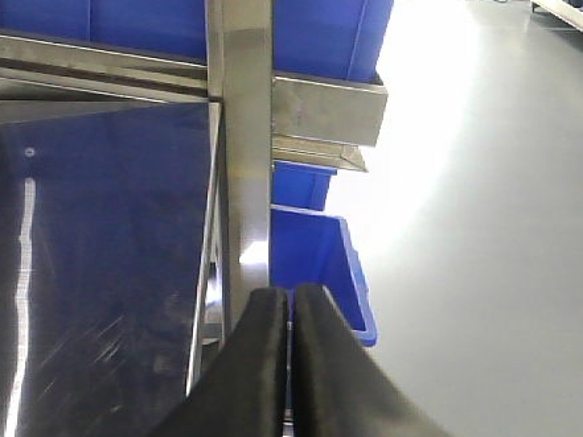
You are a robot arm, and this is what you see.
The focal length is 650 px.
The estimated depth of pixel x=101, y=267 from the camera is 407 millimetres.
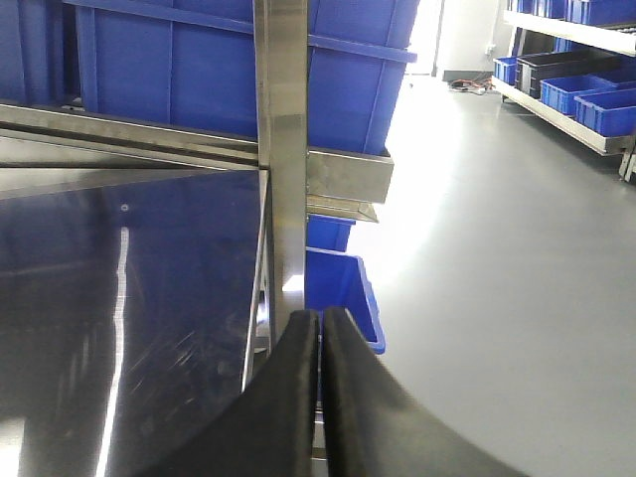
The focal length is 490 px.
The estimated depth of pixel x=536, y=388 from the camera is 1385 millimetres.
